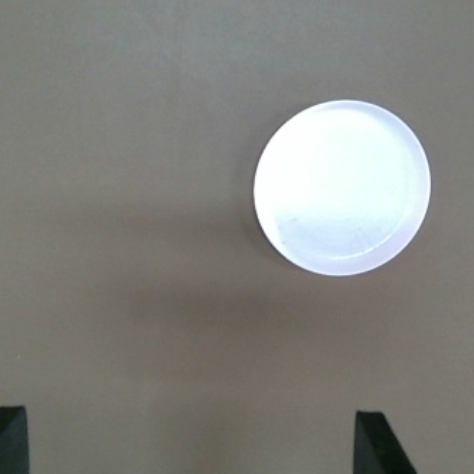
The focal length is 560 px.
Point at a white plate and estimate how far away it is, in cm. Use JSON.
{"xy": [342, 176], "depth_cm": 59.7}
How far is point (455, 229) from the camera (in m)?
0.614
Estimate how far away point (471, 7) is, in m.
0.567
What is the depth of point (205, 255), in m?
0.615
